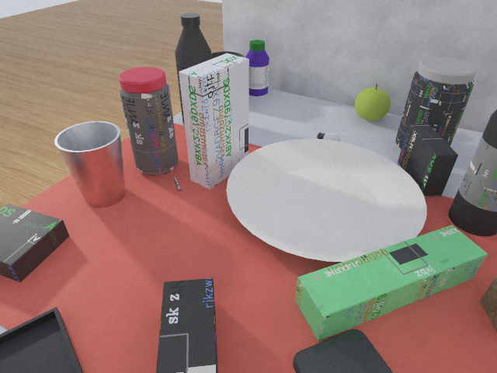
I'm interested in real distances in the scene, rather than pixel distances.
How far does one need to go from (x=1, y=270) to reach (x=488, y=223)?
1.796 ft

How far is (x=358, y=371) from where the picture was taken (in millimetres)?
312

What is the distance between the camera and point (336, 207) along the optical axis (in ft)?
1.594

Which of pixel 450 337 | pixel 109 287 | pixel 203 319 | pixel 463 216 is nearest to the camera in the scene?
pixel 203 319

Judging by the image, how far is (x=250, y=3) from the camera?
734 mm

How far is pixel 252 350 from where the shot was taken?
334 mm

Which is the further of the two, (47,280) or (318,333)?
(47,280)

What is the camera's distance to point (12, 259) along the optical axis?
1.253 feet

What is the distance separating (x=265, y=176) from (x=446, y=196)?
0.250 m

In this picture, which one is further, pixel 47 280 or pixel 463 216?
pixel 463 216

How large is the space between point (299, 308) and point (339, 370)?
0.070 meters

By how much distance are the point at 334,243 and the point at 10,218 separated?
1.237 ft

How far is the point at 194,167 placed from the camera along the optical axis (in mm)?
517

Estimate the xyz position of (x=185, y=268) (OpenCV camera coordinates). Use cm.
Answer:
(-6.9, 9.0, 40.9)

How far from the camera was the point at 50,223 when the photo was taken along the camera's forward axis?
42.5cm

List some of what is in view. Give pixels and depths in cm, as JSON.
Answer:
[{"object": "plate", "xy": [325, 199], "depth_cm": 50.0}]

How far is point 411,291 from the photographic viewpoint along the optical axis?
35.7 cm

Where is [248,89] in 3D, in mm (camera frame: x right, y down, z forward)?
(-1, -131, 502)
